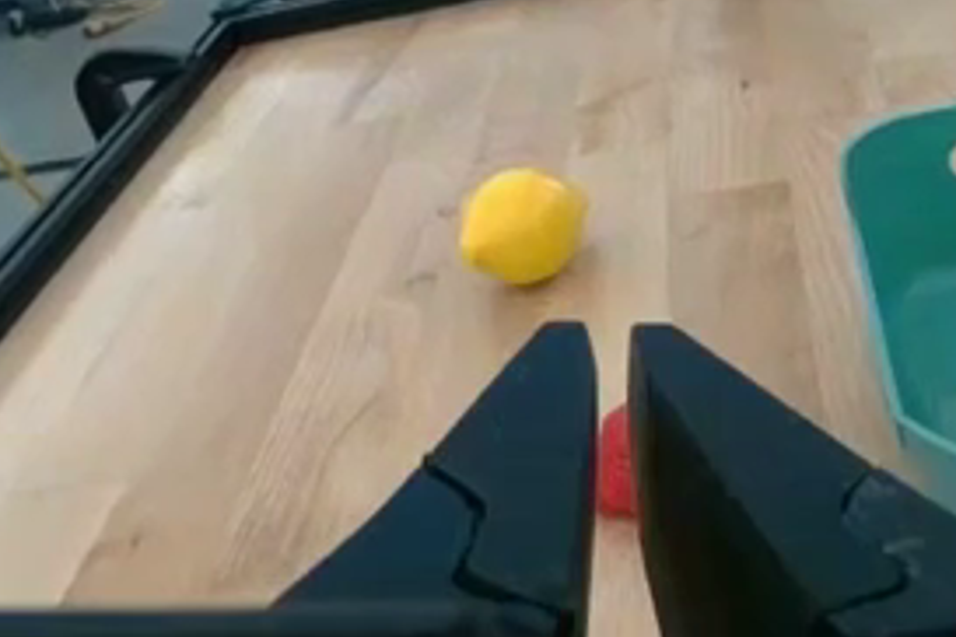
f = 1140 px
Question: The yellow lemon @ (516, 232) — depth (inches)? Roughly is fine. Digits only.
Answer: 16

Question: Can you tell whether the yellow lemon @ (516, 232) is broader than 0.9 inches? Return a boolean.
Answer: True

